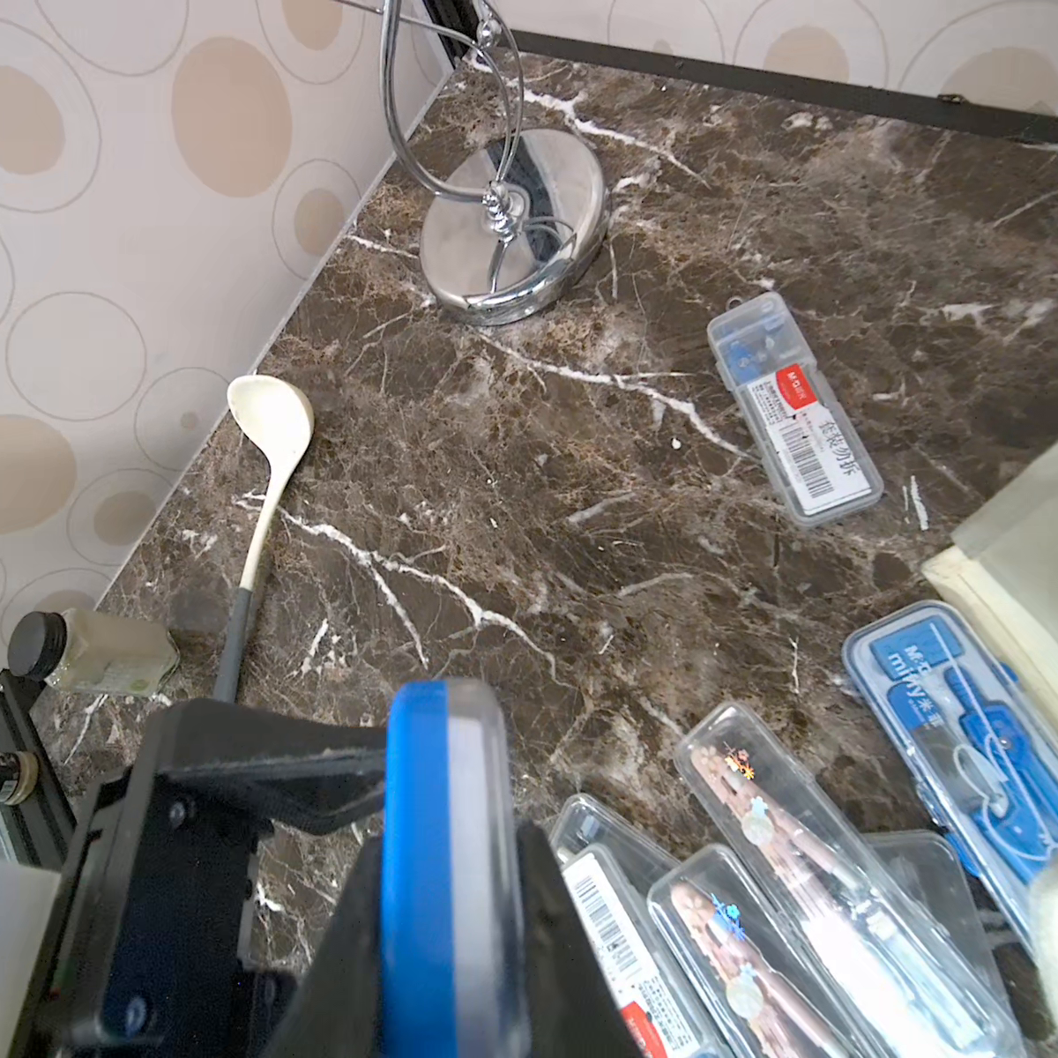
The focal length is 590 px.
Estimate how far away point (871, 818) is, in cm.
26.5
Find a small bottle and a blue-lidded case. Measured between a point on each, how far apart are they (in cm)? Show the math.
Small bottle: pixel (94, 651), depth: about 41.6 cm
Blue-lidded case: pixel (452, 949), depth: about 6.7 cm
Gap across the image: about 25.5 cm
Depth gap = 41.6 - 6.7 = 34.9 cm
Distance = sqrt(gap across the image^2 + depth gap^2) = sqrt(25.5^2 + 34.9^2) = 43.2 cm
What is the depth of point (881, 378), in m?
0.31
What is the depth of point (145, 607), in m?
0.52
